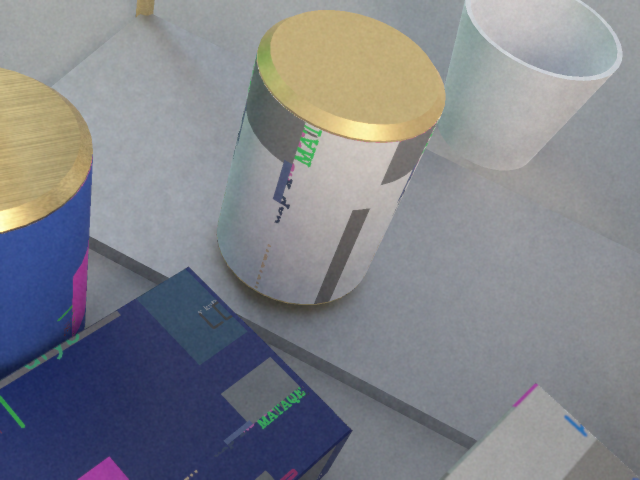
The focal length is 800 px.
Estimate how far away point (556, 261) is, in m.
0.421
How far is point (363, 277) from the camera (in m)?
0.375
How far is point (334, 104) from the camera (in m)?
0.284
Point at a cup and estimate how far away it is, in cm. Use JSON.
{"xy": [513, 92], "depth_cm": 41.8}
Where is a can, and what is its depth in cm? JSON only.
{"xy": [324, 153], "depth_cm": 28.8}
